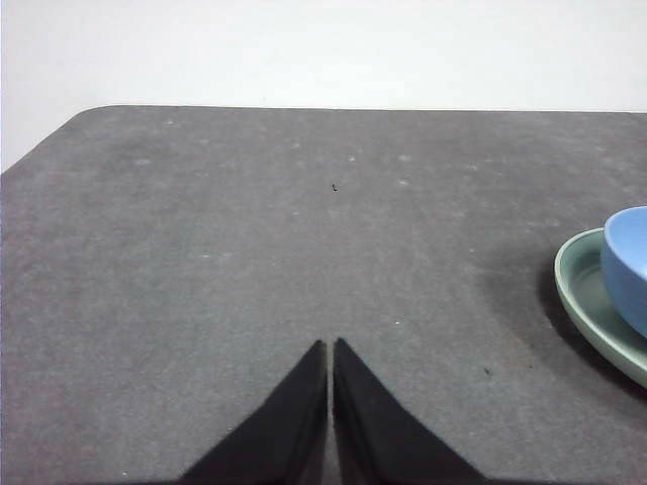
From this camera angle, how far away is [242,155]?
0.536 meters

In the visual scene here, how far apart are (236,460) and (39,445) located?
208 mm

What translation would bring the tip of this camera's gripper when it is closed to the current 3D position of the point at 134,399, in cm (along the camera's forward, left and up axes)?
(12.5, 10.6, -5.5)

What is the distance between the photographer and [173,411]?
0.797ft

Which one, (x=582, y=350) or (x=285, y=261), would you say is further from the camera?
(x=285, y=261)

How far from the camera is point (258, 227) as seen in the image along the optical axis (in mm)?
403

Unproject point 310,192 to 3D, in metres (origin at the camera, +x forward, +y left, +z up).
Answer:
(0.465, 0.021, 0.052)

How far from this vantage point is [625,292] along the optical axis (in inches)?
10.84

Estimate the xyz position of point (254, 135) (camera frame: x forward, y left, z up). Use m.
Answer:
(0.594, 0.099, 0.139)

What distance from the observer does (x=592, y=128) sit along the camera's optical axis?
0.675 meters

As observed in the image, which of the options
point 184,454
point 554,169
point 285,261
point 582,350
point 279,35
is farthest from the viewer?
point 279,35

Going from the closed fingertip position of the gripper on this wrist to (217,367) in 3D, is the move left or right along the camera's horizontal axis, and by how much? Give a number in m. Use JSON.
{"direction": "left", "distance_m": 0.067}

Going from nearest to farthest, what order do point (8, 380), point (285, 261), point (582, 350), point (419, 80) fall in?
point (8, 380), point (582, 350), point (285, 261), point (419, 80)

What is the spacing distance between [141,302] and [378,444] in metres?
0.275

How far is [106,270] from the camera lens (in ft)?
1.119

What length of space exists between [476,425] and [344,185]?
293 mm

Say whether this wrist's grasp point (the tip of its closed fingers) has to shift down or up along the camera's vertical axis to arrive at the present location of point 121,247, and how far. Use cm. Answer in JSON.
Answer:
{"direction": "up", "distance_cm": 2.7}

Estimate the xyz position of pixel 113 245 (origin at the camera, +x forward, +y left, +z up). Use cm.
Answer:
(37.0, 17.4, -0.2)

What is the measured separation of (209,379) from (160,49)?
0.533 m

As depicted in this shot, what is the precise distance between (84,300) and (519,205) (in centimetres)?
39.1

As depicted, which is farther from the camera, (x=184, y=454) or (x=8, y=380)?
(x=8, y=380)

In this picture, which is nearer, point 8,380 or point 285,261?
point 8,380

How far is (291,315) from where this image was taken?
309mm

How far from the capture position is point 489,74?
694mm

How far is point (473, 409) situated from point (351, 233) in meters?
0.188

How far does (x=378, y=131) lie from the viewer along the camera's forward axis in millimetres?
626

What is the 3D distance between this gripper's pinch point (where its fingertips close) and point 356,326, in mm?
182
